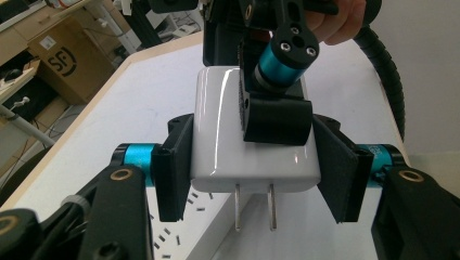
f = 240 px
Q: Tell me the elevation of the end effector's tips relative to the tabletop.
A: The drop is 4.2 inches.
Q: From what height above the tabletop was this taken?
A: It's 7.5 inches up.
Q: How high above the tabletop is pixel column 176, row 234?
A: Its height is 1.2 inches.
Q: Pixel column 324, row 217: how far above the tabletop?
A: Its height is 0.0 inches.
